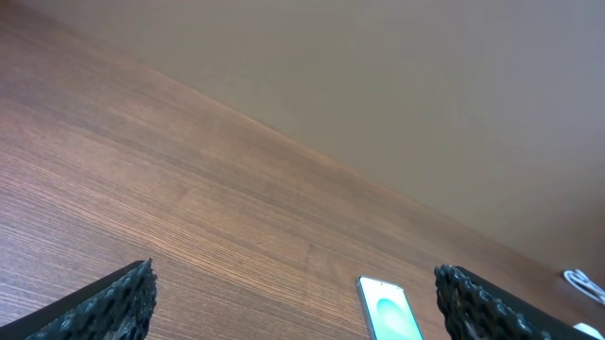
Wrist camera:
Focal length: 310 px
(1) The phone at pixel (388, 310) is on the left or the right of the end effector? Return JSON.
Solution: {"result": "right"}
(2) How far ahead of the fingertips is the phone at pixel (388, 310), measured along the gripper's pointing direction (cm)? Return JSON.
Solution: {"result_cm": 17.5}
